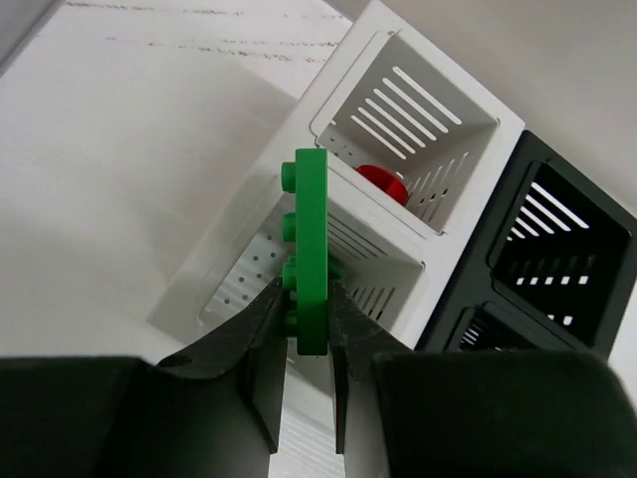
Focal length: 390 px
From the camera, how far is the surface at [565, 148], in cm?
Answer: 39.3
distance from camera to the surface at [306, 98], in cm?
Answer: 17.9
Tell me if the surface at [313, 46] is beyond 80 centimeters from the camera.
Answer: nope
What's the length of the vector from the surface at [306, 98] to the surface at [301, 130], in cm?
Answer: 1.7
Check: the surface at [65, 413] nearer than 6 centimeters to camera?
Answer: yep
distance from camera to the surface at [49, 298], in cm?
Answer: 24.9
